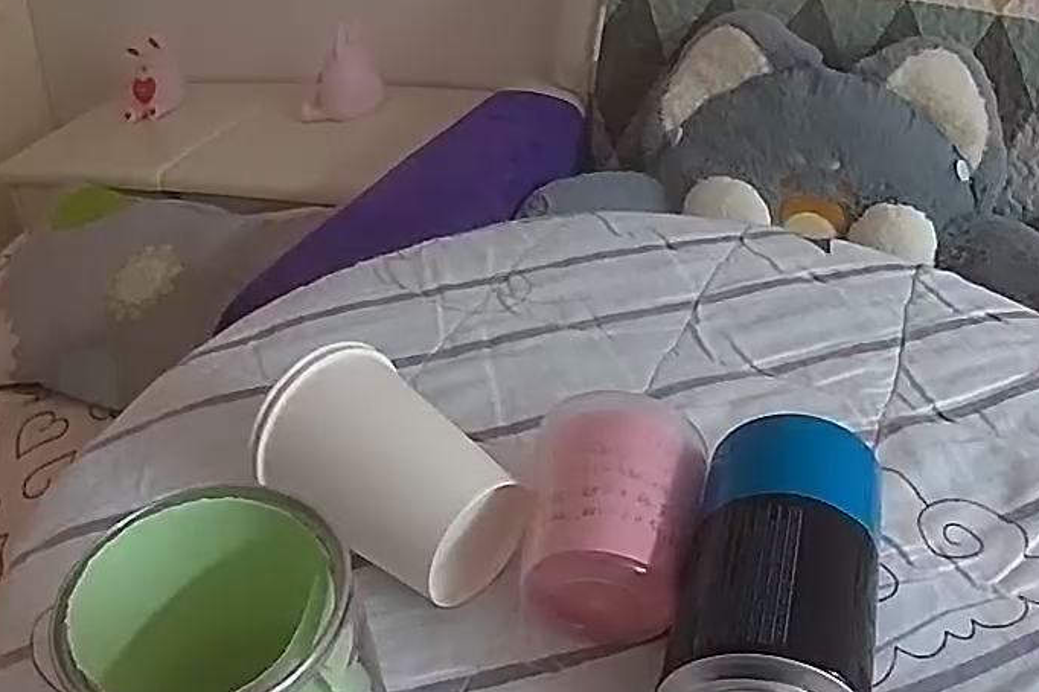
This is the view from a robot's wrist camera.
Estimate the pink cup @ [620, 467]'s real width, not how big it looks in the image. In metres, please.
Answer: I'd say 0.054 metres.
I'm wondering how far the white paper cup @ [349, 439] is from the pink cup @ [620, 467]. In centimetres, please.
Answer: Around 9.9 centimetres, point to point.
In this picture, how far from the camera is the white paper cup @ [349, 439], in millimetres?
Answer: Maybe 327 millimetres.
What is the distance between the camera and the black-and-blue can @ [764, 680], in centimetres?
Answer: 26.0 centimetres or so.
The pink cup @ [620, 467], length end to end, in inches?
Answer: 3.4 inches end to end.
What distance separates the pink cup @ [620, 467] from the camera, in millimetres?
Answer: 322 millimetres.
